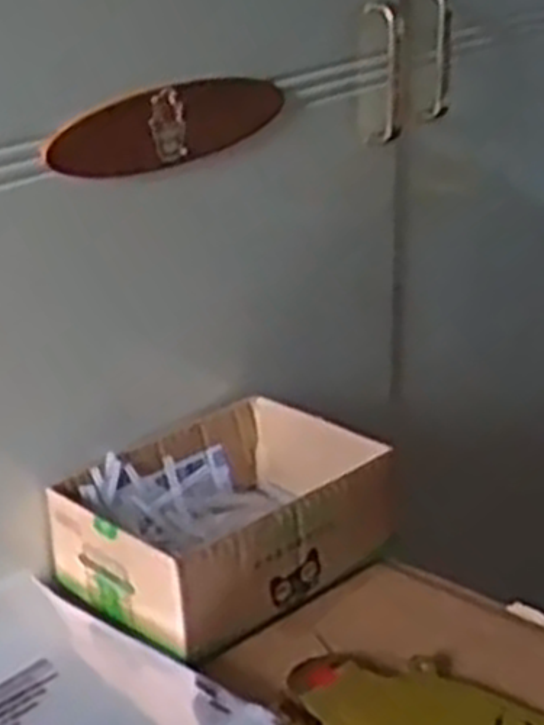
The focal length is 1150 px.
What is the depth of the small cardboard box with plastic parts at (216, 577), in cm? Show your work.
Edge pixels: (73, 595), (387, 443)
True size: about 21.6 cm
Apparent size = sqrt((387 - 73)^2 + (595 - 443)^2) = 349 px
Distance from the camera = focal length * true size / apparent size = 1150 * 21.6 / 349 = 71.2 cm
